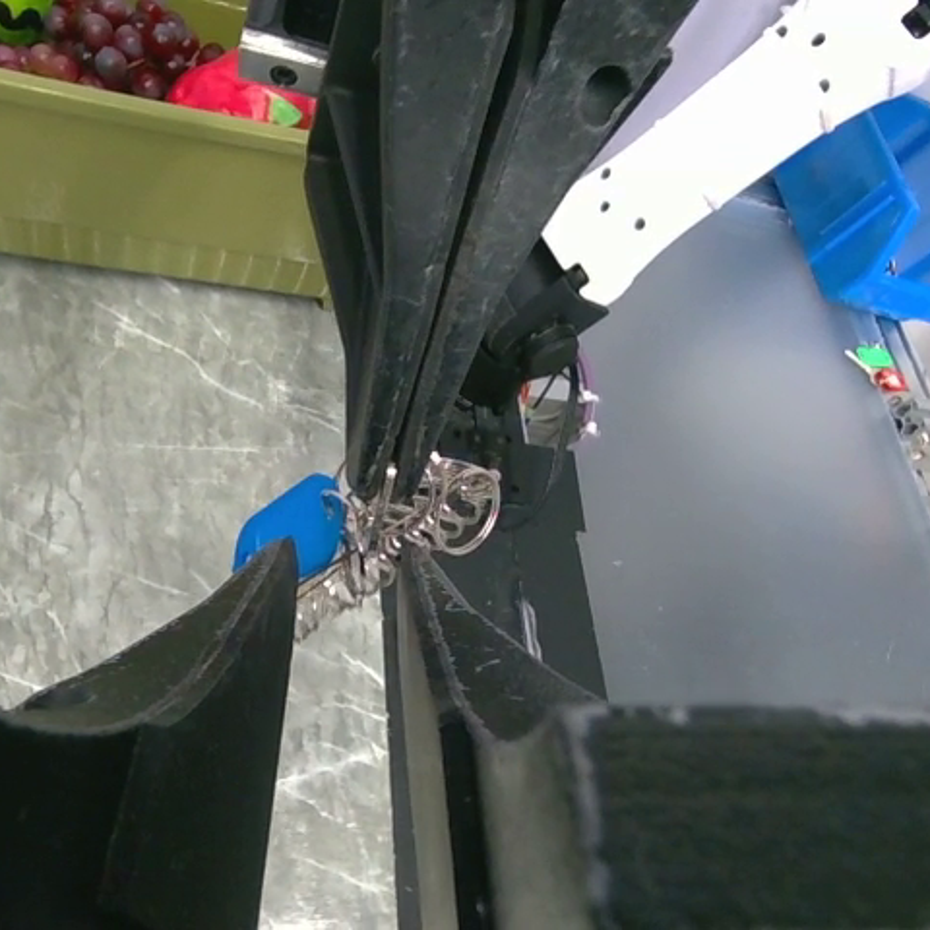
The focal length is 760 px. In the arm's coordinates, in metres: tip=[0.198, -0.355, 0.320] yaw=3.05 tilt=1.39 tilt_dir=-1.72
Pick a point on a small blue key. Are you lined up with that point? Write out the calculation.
Small blue key: pixel (307, 514)
Where the gripper would land if lowered straight down: (339, 568)
Gap right in the image ≈ -0.006 m
Gap up in the image ≈ 0.011 m
Image right, in the arm's axes = (cos(yaw), sin(yaw)) = (cos(3.05), sin(3.05)) = (-0.996, 0.091)
Image up, in the arm's axes = (-sin(yaw), cos(yaw)) = (-0.091, -0.996)
Move = gap right × image right + gap up × image up = -0.006 × (-0.996, 0.091) + 0.011 × (-0.091, -0.996) = (0.005, -0.012) m
New position = tip + move = (0.198, -0.355) + (0.005, -0.012) = (0.203, -0.367) m
Distance to move = √(0.005² + (-0.012)²) = 0.013 m
Lined up (within 0.02 m)? 0.013 < 0.02, so yes
